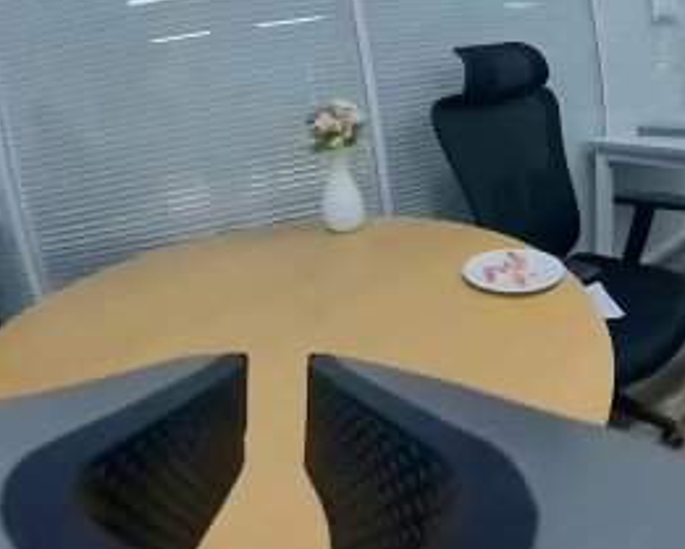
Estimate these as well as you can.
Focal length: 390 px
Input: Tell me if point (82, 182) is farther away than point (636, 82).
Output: no
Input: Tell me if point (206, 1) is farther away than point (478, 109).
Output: no
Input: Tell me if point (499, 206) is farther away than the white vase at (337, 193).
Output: yes
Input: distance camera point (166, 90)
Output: In this image, the depth of point (166, 90) is roughly 93 centimeters.
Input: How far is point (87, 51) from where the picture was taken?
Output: The distance between the lens and point (87, 51) is 82 centimeters.
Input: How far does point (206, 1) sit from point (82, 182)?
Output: Measured point to point, point (82, 182) and point (206, 1) are 64 centimeters apart.
